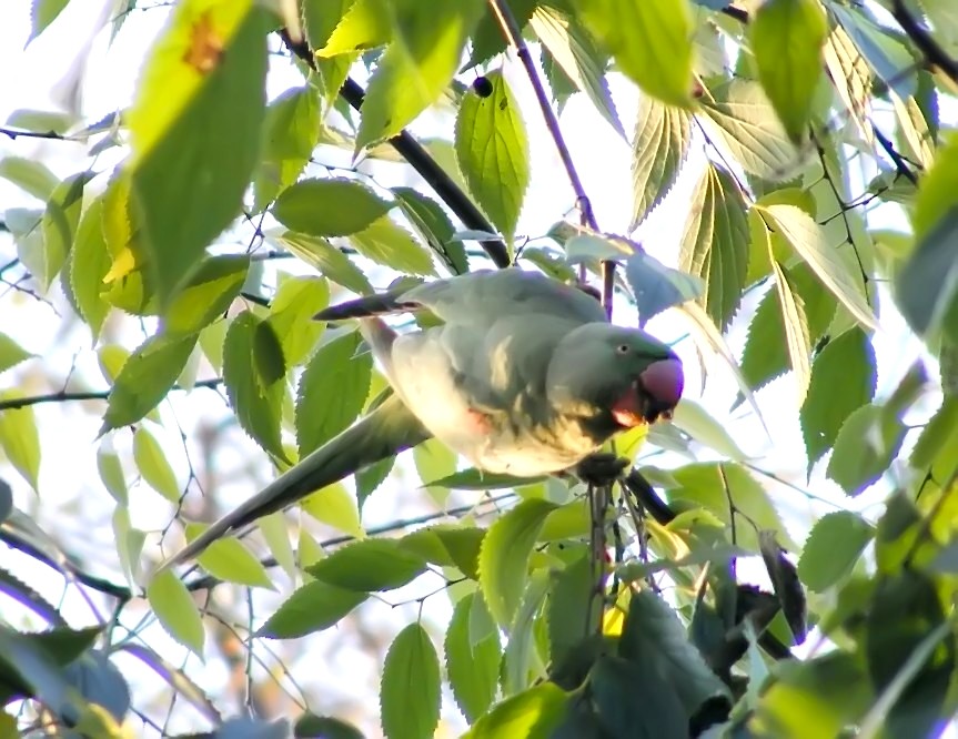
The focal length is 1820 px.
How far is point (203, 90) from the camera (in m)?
0.58
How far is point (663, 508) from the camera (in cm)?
107.5
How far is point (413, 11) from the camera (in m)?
0.65
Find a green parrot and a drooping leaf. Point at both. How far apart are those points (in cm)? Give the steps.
Green parrot: pixel (487, 383), depth ≈ 104.0 cm
Drooping leaf: pixel (493, 152), depth ≈ 103.5 cm
Gap across the image ≈ 13.1 cm
Depth gap = 104.0 - 103.5 = 0.5 cm
Total distance = √(gap across the image² + depth gap²) = √(13.1² + 0.5²) = 13.1 cm
